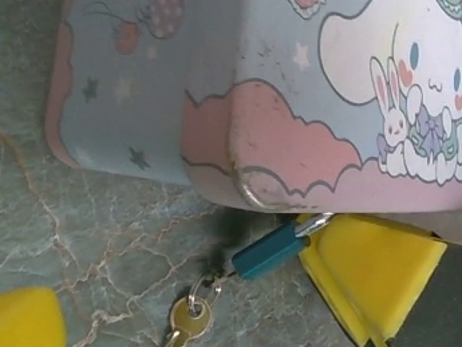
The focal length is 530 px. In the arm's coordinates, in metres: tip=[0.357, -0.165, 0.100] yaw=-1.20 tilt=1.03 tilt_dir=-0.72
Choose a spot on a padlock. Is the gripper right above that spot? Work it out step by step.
Padlock: at (272, 249)
Spot straight below the gripper: (47, 241)
Offset right in the picture ≈ 0.065 m
Offset up in the picture ≈ -0.013 m
Picture right, in the arm's axes = (cos(yaw), sin(yaw)) = (cos(-1.20), sin(-1.20)) = (0.362, -0.932)
Picture up, in the arm's axes = (-sin(yaw), cos(yaw)) = (0.932, 0.362)
Move = offset right × picture right + offset up × picture up = 0.065 × (0.362, -0.932) + (-0.013) × (0.932, 0.362) = (0.011, -0.065) m
Goal = tip + move = (0.357, -0.165) + (0.011, -0.065) = (0.368, -0.230) m
Distance to move = √(0.011² + (-0.065)²) = 0.066 m
Lined up (within 0.02 m)? 0.066 ≥ 0.02, so no
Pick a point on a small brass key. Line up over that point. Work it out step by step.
Small brass key: at (178, 332)
Spot straight below the gripper: (47, 241)
Offset right in the picture ≈ 0.045 m
Offset up in the picture ≈ -0.042 m
Picture right, in the arm's axes = (cos(yaw), sin(yaw)) = (cos(-1.20), sin(-1.20)) = (0.362, -0.932)
Picture up, in the arm's axes = (-sin(yaw), cos(yaw)) = (0.932, 0.362)
Move = offset right × picture right + offset up × picture up = 0.045 × (0.362, -0.932) + (-0.042) × (0.932, 0.362) = (-0.023, -0.057) m
Goal = tip + move = (0.357, -0.165) + (-0.023, -0.057) = (0.334, -0.222) m
Distance to move = √((-0.023)² + (-0.057)²) = 0.061 m
Lined up before moving (within 0.02 m)? 0.061 ≥ 0.02, so no
